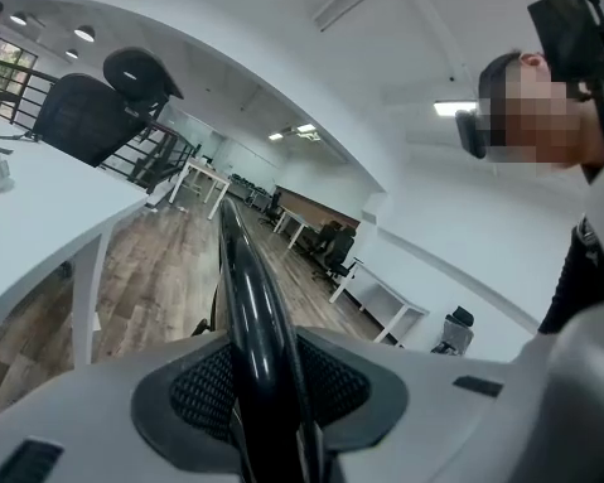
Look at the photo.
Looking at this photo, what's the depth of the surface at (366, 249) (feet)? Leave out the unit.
12.3
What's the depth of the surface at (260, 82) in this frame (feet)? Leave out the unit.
6.5
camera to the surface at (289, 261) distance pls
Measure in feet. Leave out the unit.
11.6
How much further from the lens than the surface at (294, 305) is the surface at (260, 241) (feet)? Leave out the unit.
5.1
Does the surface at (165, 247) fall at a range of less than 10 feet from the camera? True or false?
True.
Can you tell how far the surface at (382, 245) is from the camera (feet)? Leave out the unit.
11.7
